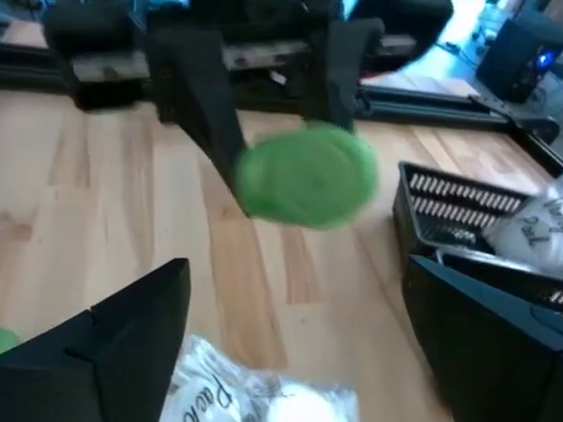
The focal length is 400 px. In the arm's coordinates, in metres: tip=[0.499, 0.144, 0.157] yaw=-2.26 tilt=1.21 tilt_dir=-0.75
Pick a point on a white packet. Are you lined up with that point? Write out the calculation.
White packet: at (227, 399)
Going straight down, the gripper lands at: (306, 278)
Offset right in the image ≈ -0.011 m
Offset up in the image ≈ 0.025 m (measured in the arm's xy plane; from this camera angle, the point appears below the landing spot)
Image right, in the arm's axes = (cos(yaw), sin(yaw)) = (cos(-2.26), sin(-2.26)) = (-0.636, -0.772)
Image up, in the arm's axes = (-sin(yaw), cos(yaw)) = (0.772, -0.636)
Move = offset right * image right + offset up * image up = -0.011 * (-0.636, -0.772) + 0.025 * (0.772, -0.636) = (0.026, -0.007) m
New position = tip + move = (0.499, 0.144) + (0.026, -0.007) = (0.525, 0.137) m
Distance to move = sqrt(0.026^2 + (-0.007)^2) = 0.027 m
Lined up (within 0.02 m)? 0.027 >= 0.02, so no
